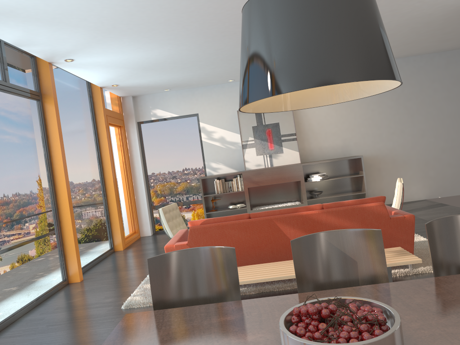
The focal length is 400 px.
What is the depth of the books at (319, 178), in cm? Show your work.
Endpoints: (307, 178), (328, 178)
Actual span ≈ 43.7 cm
Span in pixels = 328 - 307 = 21 px
Depth = focal length × actual span / span in pixels = 400 × 43.7 / 21 = 832.4 cm
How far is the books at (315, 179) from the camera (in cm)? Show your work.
Endpoints: (307, 180), (329, 178)
Actual span ≈ 46.5 cm
Span in pixels = √((329 - 307)² + (180 - 178)²) = 22 px
Depth = focal length × actual span / span in pixels = 400 × 46.5 / 22 = 845.5 cm
